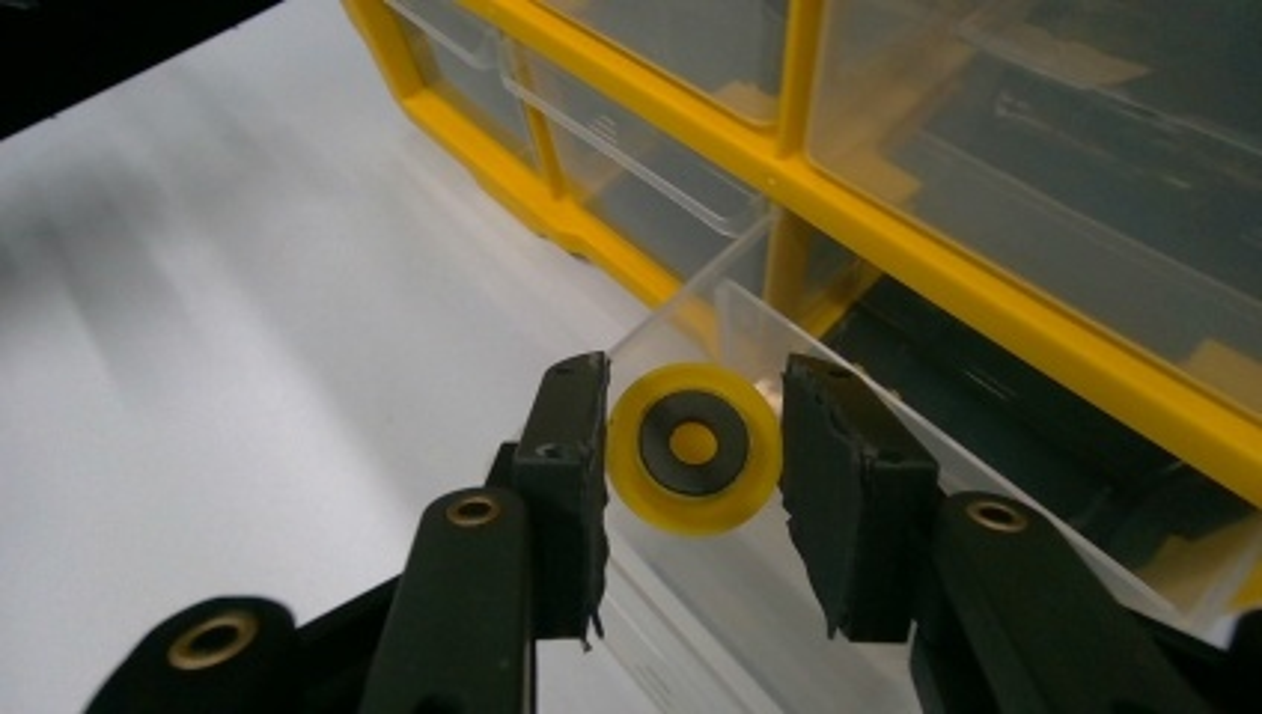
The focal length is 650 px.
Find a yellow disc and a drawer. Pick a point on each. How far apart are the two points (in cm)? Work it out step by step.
Yellow disc: pixel (686, 513), depth: about 8.6 cm
Drawer: pixel (1046, 123), depth: about 10.7 cm
Offset in the image plane: about 8.6 cm
Depth offset = 10.7 - 8.6 = 2.1 cm
Total distance = sqrt(offset in the image plane^2 + depth offset^2) = sqrt(8.6^2 + 2.1^2) = 8.9 cm
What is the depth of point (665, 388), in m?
0.09
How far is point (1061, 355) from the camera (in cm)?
12.7
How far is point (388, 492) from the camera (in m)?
0.25
